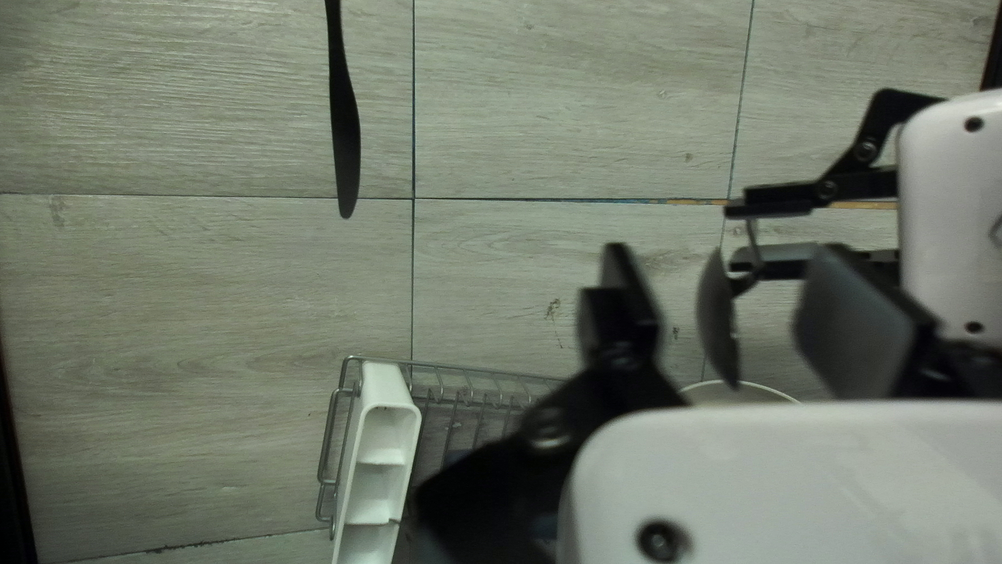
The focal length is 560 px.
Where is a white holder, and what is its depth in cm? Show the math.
Pixel: (384, 425)
Opposite edges: (344, 460), (410, 471)
Size in the image = sqrt((410 - 344)^2 + (471 - 460)^2) = 67 px
Physical size ≈ 4.9 cm
Depth = focal length * physical size / size in the image = 560 * 4.9 / 67 = 41.0 cm
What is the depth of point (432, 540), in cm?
9.1
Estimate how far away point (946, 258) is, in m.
0.228
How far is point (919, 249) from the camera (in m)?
0.231
